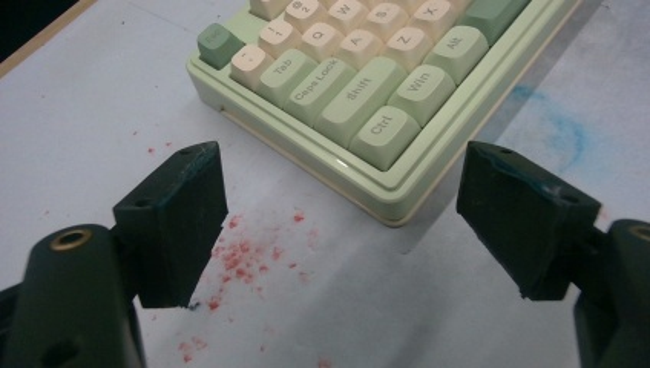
The Ctrl key seen at column 388, row 132 measures 0.023 m across.
In this image, the depth of the Ctrl key seen at column 388, row 132 is roughly 0.120 m.
Looking through the camera, the keyboard is about 0.133 m away.
